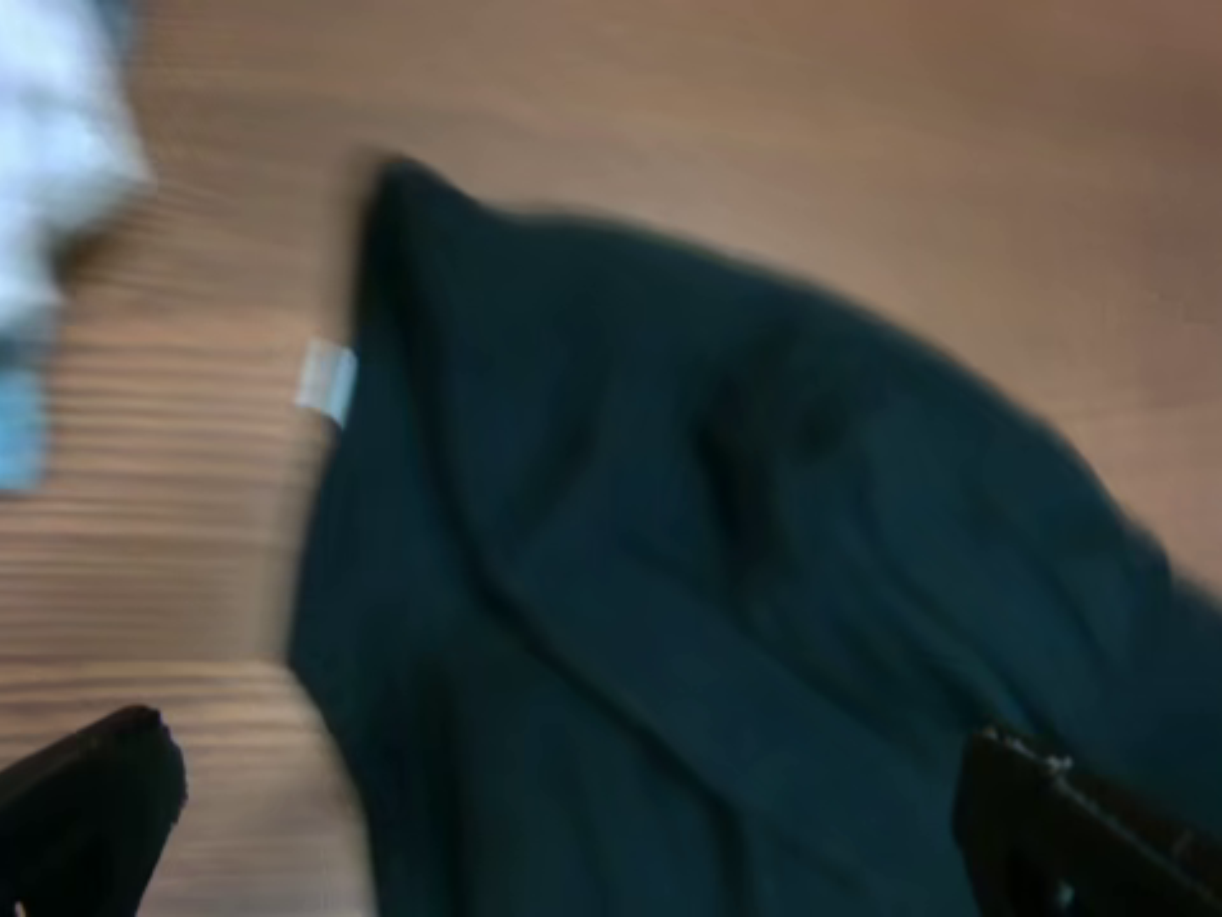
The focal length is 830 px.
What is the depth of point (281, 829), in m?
0.264
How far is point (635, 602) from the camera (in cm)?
30.6
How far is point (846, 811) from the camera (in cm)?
31.0
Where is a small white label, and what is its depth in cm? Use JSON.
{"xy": [329, 360], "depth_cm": 29.6}
